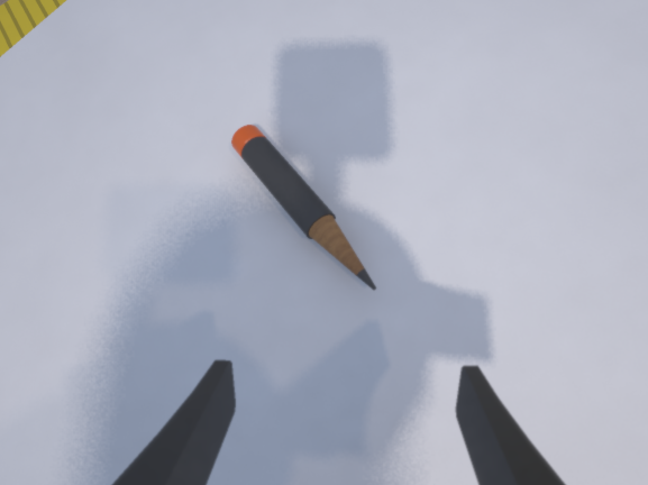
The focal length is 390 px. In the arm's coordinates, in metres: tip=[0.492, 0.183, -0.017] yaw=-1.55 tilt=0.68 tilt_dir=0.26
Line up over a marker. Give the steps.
Marker: pixel (297, 198)
Spot straight below the gripper: (370, 385)
Error right in the image ≈ -0.029 m
Error up in the image ≈ 0.072 m
Image right, in the arm's axes = (cos(yaw), sin(yaw)) = (cos(-1.55), sin(-1.55)) = (0.021, -1.000)
Image up, in the arm's axes = (-sin(yaw), cos(yaw)) = (1.000, 0.021)
Move = error right * image right + error up * image up = -0.029 * (0.021, -1.000) + 0.072 * (1.000, 0.021) = (0.071, 0.031) m
Goal = tip + move = (0.492, 0.183) + (0.071, 0.031) = (0.563, 0.214) m
Length of the move = sqrt(0.071^2 + 0.031^2) = 0.077 m
Lined up before the move (within 0.02 m)? 0.077 >= 0.02, so no
